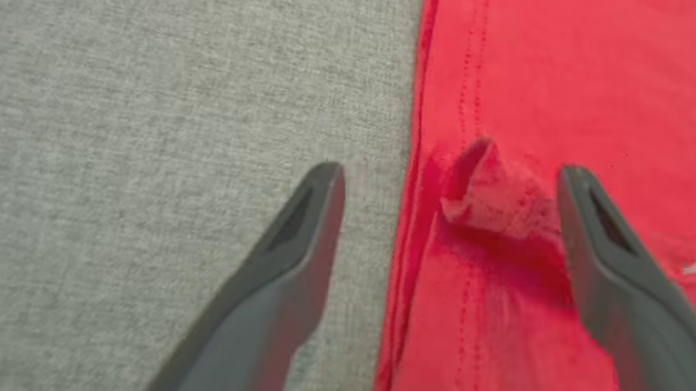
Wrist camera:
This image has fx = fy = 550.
Prompt: checking depth order, pixel (559, 86) or pixel (30, 68) nearer the camera?
Response: The nearer one is pixel (30, 68).

Prompt: At what distance from the camera does the hem near (425, 213) appear? Give it in mm.
Response: Somewhere near 140 mm.

Prompt: Is pixel (161, 206) out past 170 mm from the camera?
Response: no

Prompt: How far away does pixel (424, 193) sit from the point where this was shot? Give it in mm.
Response: Its depth is about 141 mm.

